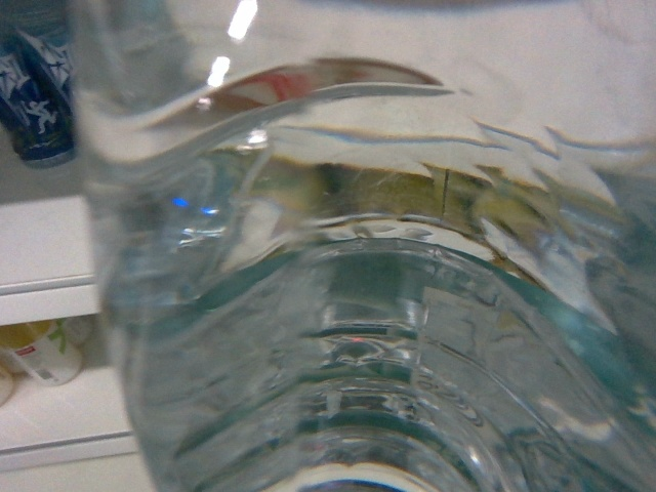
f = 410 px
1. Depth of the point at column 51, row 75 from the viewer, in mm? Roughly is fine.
438mm
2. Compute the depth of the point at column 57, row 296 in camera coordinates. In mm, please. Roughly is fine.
360mm
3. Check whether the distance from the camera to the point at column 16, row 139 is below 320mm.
no
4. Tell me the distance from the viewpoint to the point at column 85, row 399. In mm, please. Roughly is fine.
613mm
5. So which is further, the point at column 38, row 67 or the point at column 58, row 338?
the point at column 58, row 338
